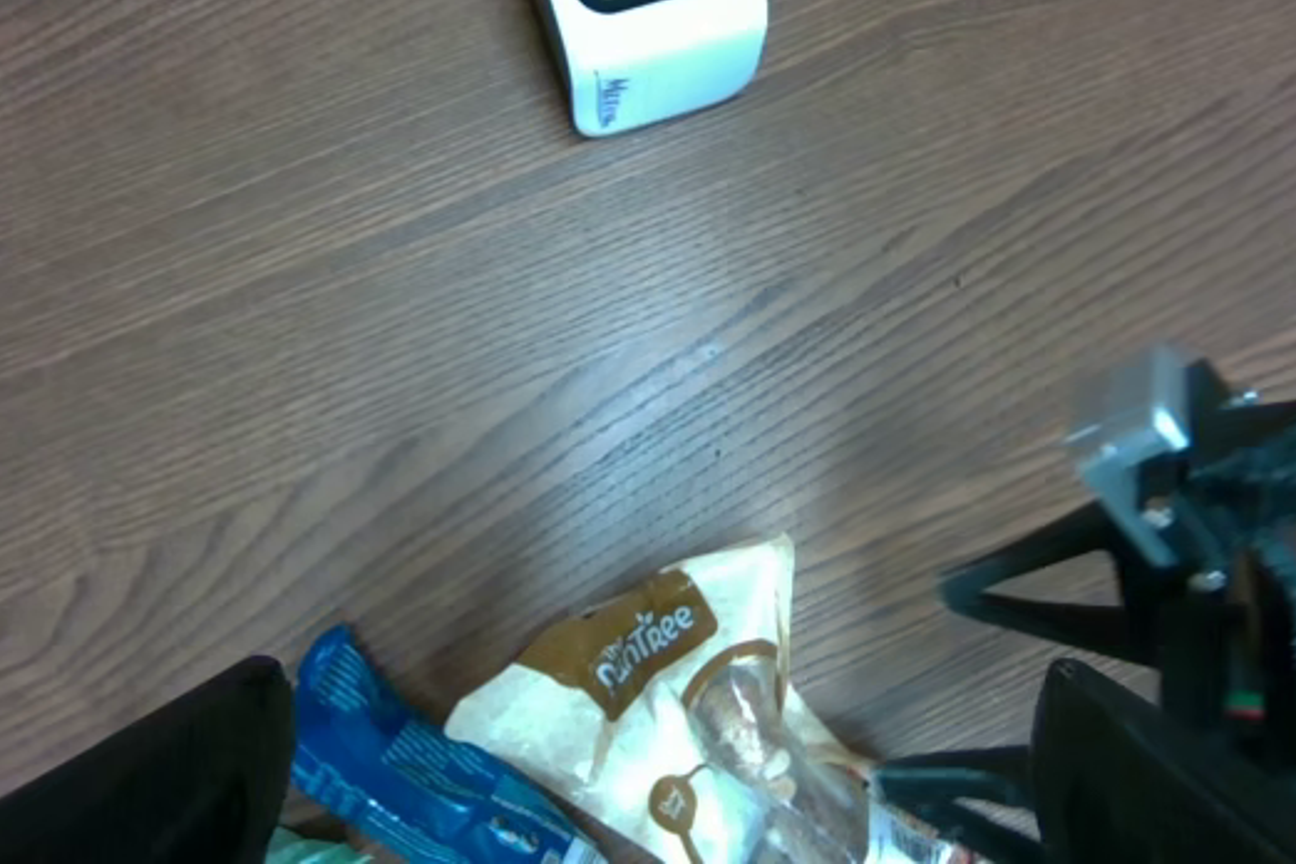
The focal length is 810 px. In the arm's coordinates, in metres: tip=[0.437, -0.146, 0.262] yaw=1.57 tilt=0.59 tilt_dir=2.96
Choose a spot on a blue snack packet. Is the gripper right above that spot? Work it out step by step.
Blue snack packet: at (413, 785)
Spot straight below the gripper: (576, 571)
Gap right in the image ~ -0.062 m
Gap up in the image ~ -0.079 m
Image right, in the arm's axes = (cos(yaw), sin(yaw)) = (cos(1.57), sin(1.57)) = (0.001, 1.000)
Image up, in the arm's axes = (-sin(yaw), cos(yaw)) = (-1.000, 0.001)
Move = gap right * image right + gap up * image up = -0.062 * (0.001, 1.000) + (-0.079) * (-1.000, 0.001) = (0.079, -0.062) m
Goal = tip + move = (0.437, -0.146) + (0.079, -0.062) = (0.516, -0.208) m
Length of the move = sqrt(0.079**2 + (-0.062)**2) = 0.100 m
Lined up (within 0.02 m)? 0.100 >= 0.02, so no
